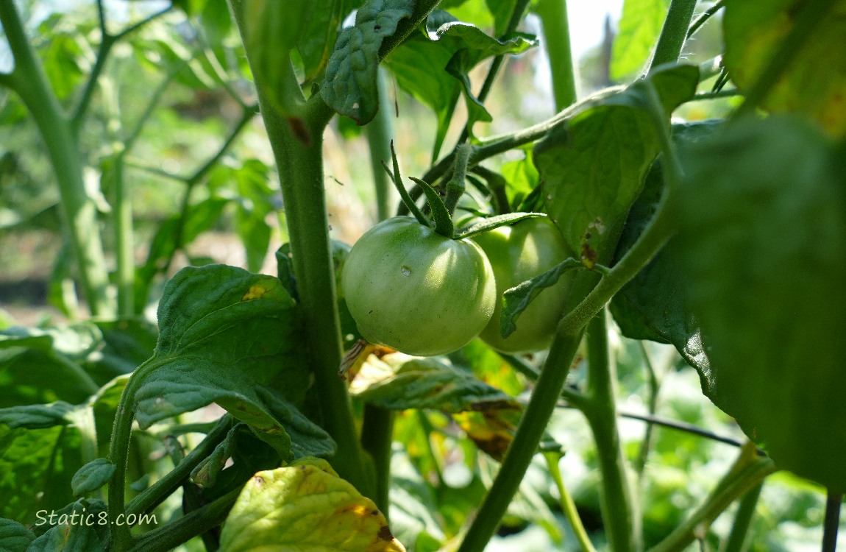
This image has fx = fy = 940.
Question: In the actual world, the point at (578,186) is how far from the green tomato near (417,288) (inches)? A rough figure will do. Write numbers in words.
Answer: Two inches

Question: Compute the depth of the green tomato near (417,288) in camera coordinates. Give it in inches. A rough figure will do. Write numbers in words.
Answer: Twelve inches

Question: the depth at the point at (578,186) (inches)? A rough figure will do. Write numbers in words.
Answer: Eleven inches

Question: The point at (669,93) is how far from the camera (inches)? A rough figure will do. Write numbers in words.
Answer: Ten inches

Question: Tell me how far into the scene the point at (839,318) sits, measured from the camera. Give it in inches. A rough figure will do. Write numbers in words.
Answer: Seven inches

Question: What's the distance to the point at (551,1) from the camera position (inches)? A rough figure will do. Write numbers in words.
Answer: Sixteen inches

